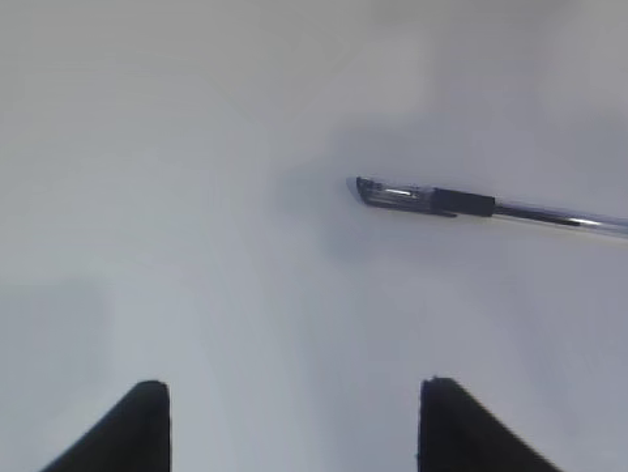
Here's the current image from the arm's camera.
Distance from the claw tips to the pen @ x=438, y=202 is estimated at 8.5 inches.
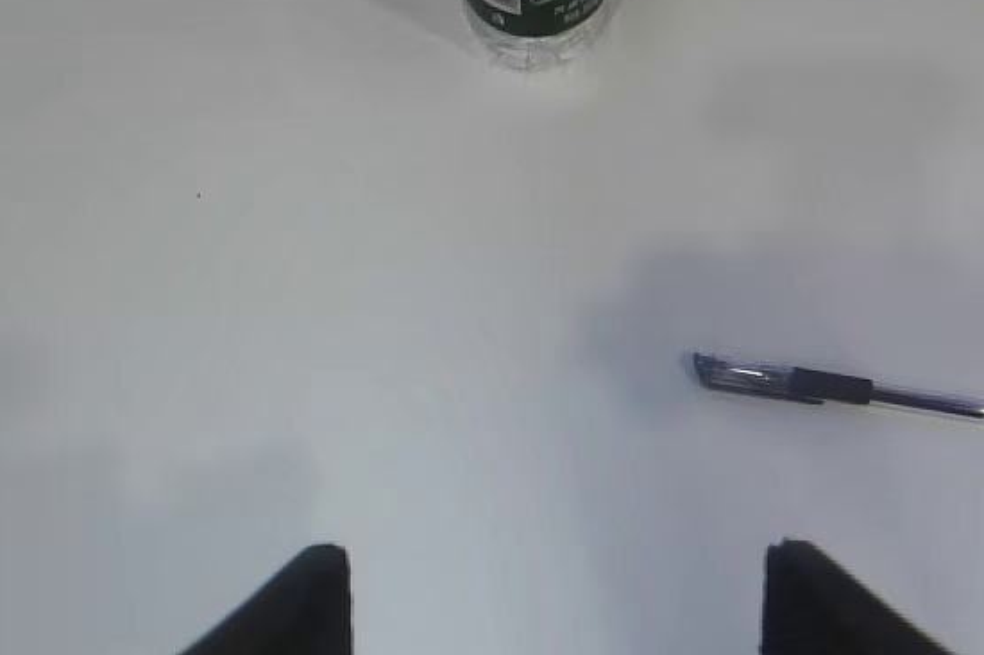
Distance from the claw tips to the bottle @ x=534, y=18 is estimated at 11.0 inches.
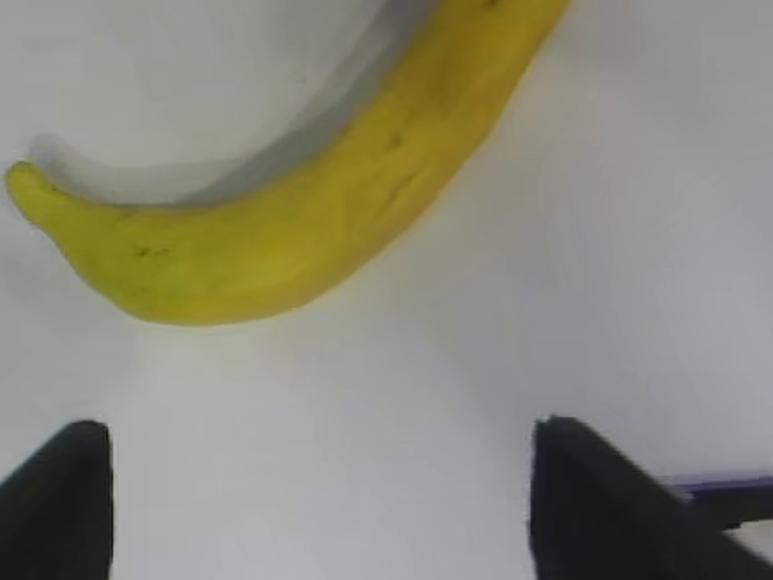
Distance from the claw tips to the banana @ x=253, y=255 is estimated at 5.0 inches.
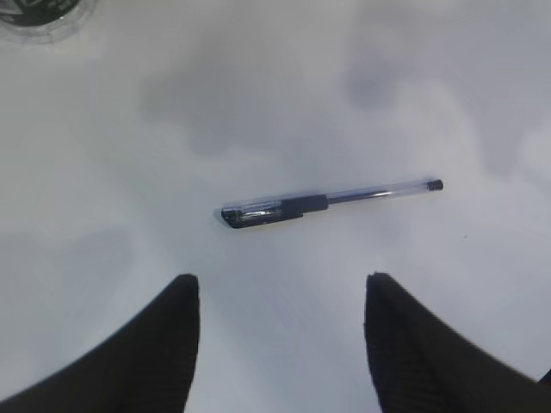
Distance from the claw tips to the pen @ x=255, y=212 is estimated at 5.7 inches.
